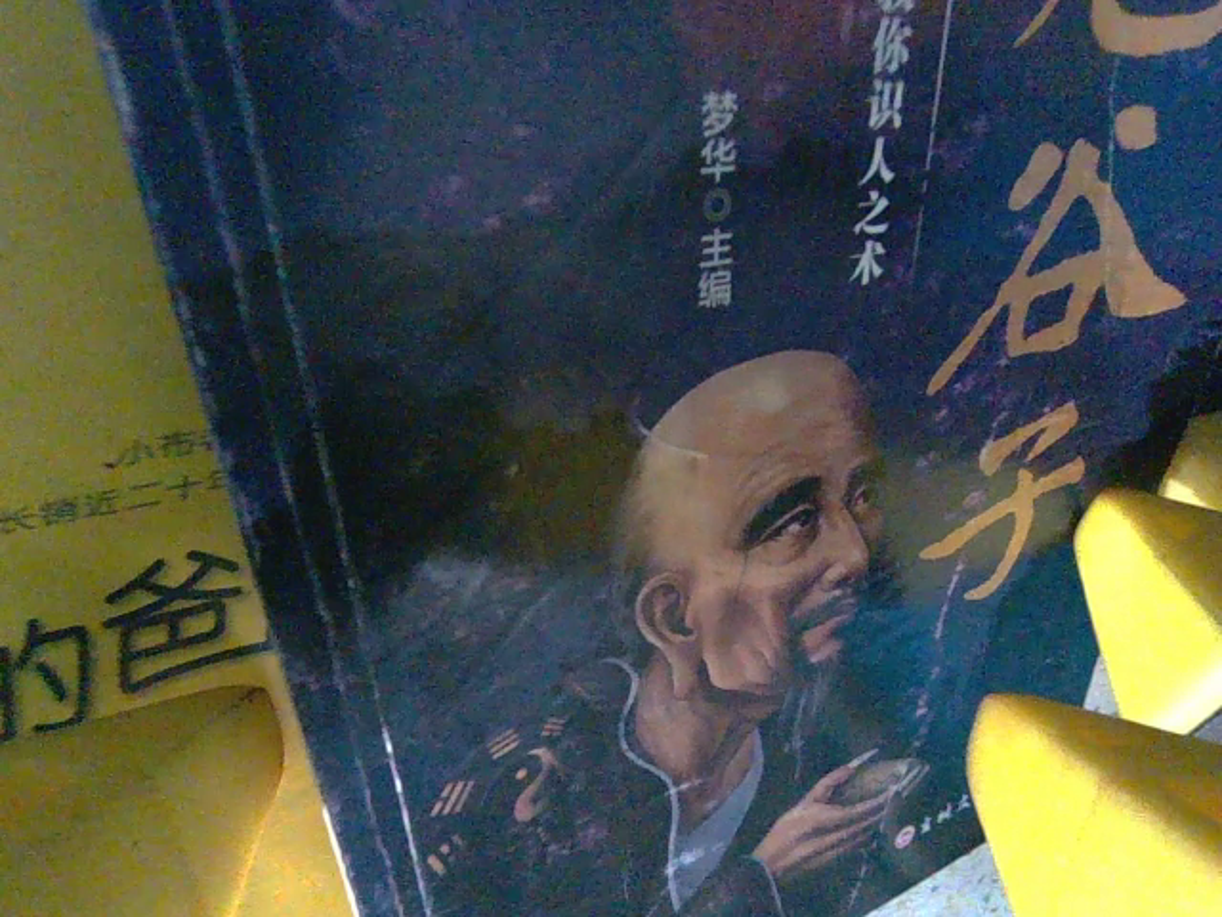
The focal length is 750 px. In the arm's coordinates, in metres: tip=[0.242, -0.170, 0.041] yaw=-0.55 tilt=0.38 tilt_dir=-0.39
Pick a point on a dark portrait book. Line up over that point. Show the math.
Dark portrait book: at (680, 363)
Spot straight below the gripper: (604, 700)
Offset right in the image ≈ 0.009 m
Offset up in the image ≈ 0.045 m
Image right, in the arm's axes = (cos(yaw), sin(yaw)) = (cos(-0.55), sin(-0.55)) = (0.853, -0.523)
Image up, in the arm's axes = (-sin(yaw), cos(yaw)) = (0.523, 0.853)
Move = offset right × image right + offset up × image up = 0.009 × (0.853, -0.523) + 0.045 × (0.523, 0.853) = (0.031, 0.034) m
Target = tip + move = (0.242, -0.170) + (0.031, 0.034) = (0.273, -0.136) m
Distance to move = √(0.031² + 0.034²) = 0.046 m
Lined up to begin with (within 0.02 m)? 0.046 ≥ 0.02, so no
